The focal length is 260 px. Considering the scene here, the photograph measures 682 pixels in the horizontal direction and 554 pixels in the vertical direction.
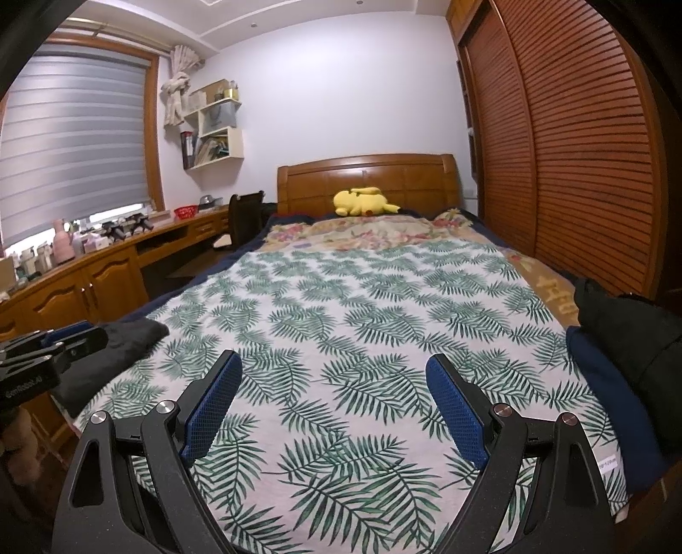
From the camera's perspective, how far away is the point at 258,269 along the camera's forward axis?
1.086 metres

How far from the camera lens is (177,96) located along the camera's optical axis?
1482mm

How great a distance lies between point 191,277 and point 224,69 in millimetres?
2090

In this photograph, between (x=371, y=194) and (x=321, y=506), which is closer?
(x=321, y=506)

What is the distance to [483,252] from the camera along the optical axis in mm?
807

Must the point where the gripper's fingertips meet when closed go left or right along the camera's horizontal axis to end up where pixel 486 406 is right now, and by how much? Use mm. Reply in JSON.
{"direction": "right", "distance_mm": 53}

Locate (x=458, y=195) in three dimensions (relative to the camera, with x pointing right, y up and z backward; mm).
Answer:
(977, 683, -1819)

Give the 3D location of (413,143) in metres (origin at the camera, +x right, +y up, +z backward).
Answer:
(0.635, 1.115, -1.828)

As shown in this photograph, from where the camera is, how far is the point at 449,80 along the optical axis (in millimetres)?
1532

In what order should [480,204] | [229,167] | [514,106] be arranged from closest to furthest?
1. [514,106]
2. [480,204]
3. [229,167]

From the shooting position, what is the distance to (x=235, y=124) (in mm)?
1907

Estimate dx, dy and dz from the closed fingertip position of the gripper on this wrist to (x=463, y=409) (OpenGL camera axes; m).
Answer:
(0.044, -0.008, 0.052)

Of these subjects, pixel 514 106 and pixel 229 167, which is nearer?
pixel 514 106

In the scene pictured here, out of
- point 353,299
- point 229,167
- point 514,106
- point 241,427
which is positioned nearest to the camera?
point 241,427

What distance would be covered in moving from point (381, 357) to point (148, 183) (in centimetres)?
218.8

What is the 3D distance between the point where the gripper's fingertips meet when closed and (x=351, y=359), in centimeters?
37.7

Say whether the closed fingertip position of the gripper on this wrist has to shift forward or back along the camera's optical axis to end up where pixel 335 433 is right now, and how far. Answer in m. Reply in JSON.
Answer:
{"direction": "forward", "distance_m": 0.186}

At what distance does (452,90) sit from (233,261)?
2106 mm

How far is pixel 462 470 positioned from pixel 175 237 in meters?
1.887

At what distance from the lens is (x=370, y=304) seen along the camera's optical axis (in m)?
0.692

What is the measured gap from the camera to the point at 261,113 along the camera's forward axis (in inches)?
75.47

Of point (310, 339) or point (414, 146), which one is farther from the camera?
point (414, 146)

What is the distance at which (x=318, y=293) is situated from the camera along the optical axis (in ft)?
2.628

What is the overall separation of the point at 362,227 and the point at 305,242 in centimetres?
38.8

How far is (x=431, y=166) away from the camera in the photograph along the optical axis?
1807 mm

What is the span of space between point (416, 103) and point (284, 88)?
113.2 centimetres

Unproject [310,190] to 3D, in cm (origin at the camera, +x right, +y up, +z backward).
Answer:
(-19.6, 73.8, -200.9)
